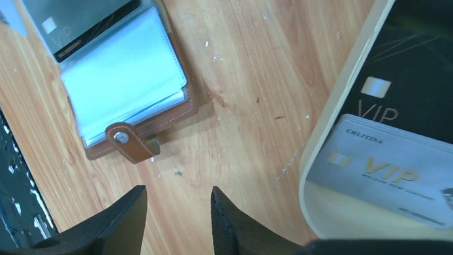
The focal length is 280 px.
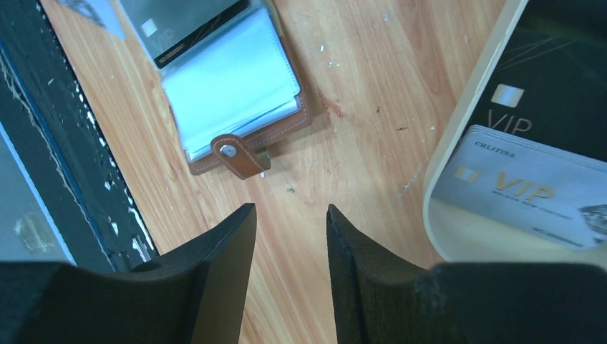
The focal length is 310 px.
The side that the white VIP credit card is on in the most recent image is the right.
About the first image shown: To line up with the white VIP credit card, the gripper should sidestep right.
